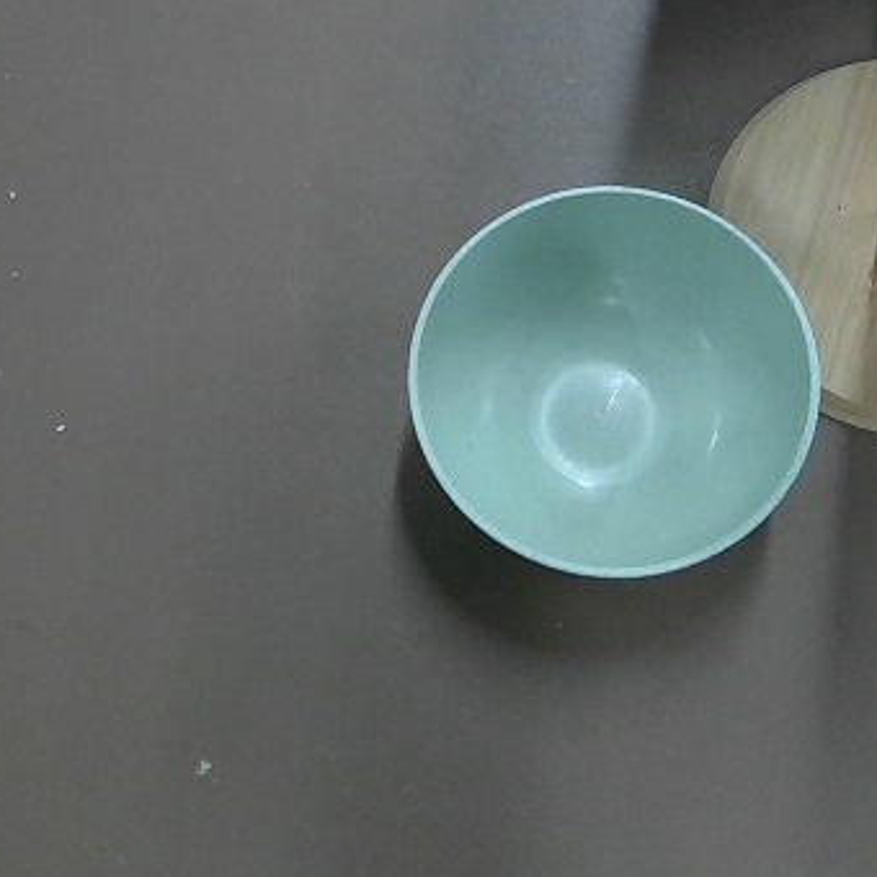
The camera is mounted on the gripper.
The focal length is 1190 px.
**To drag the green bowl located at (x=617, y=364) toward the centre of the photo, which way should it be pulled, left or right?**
left

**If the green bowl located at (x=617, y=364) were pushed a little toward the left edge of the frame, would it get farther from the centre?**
no

